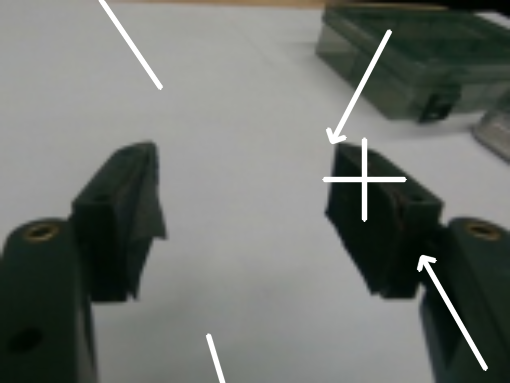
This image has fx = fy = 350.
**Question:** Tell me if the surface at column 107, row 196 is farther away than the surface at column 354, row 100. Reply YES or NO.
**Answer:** NO

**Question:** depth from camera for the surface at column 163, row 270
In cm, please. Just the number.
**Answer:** 15.5

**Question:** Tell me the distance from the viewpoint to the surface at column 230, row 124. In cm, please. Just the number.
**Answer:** 24.7

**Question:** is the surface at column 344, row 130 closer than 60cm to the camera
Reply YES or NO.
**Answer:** YES

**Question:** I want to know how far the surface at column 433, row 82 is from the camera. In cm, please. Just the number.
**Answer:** 27.3

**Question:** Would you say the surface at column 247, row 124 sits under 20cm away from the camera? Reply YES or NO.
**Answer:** NO

